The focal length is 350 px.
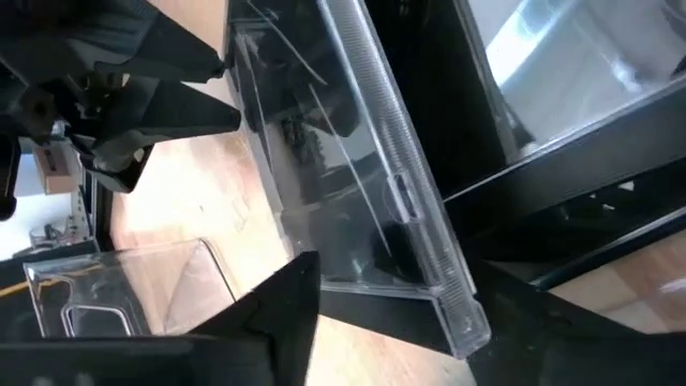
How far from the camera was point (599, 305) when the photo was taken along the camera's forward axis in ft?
0.289

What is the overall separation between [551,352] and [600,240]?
0.135ft

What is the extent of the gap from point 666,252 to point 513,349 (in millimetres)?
43

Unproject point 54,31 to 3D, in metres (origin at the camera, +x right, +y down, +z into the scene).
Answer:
(-0.107, -0.061, 0.126)

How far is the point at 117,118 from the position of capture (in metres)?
0.181

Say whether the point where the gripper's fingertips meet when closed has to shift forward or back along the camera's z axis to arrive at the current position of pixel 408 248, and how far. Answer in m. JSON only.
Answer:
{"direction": "back", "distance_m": 0.035}

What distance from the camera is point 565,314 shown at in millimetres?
63

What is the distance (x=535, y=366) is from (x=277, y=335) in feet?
0.151

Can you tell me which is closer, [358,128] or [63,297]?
[358,128]

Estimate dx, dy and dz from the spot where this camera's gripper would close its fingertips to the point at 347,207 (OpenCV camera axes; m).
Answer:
(-0.010, -0.016, -0.013)

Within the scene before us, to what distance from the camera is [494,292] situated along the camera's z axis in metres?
0.074

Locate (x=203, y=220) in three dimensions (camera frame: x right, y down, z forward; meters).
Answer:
(-0.113, 0.018, 0.274)

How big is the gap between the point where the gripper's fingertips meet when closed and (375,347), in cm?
6.6

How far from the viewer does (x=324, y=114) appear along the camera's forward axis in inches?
3.71

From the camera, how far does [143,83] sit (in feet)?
0.619

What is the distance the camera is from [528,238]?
0.090 meters

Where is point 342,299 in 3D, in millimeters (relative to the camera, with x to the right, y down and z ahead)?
(-1, 33, 114)

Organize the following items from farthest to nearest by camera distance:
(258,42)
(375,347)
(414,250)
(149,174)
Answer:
1. (149,174)
2. (375,347)
3. (258,42)
4. (414,250)

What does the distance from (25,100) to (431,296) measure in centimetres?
18.5

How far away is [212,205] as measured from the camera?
257 mm

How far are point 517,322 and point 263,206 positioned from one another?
16.1cm

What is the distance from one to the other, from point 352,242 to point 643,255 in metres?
0.070

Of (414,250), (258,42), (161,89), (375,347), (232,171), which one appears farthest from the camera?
(232,171)

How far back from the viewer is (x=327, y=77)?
0.086 m

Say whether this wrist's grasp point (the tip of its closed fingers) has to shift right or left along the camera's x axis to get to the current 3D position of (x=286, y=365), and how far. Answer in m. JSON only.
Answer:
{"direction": "left", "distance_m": 0.022}

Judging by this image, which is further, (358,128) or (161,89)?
(161,89)

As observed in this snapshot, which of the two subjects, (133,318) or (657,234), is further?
(133,318)
